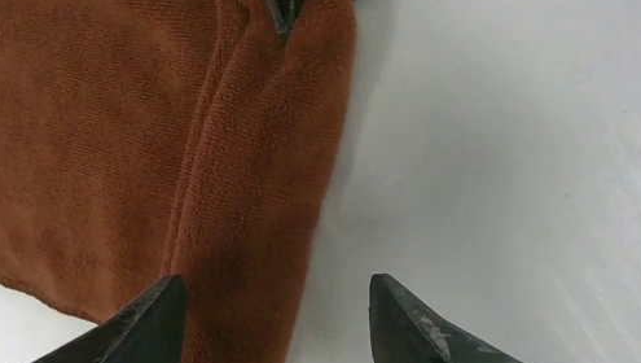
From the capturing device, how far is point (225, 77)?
0.539ft

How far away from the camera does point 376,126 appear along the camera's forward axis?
0.557ft

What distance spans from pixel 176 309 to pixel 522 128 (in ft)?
0.334

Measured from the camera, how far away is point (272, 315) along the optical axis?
6.60 inches

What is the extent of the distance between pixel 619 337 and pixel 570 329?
0.037ft

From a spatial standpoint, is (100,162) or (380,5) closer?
(380,5)

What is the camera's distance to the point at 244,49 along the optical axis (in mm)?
162

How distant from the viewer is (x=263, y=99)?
15.9cm

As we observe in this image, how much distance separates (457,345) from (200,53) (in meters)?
0.125

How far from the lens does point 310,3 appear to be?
15.1 centimetres

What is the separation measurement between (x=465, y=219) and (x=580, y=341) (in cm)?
4.3

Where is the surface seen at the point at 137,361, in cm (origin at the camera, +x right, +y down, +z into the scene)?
(-3.3, 3.2, 9.5)

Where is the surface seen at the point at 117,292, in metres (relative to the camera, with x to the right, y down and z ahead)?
(-0.073, 0.039, 0.193)

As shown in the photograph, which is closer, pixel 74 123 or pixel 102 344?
pixel 102 344

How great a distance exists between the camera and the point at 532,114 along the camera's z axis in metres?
0.154

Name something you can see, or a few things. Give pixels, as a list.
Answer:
- thick band (269, 191)

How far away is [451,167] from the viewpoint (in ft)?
0.530

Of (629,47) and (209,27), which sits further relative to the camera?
(209,27)
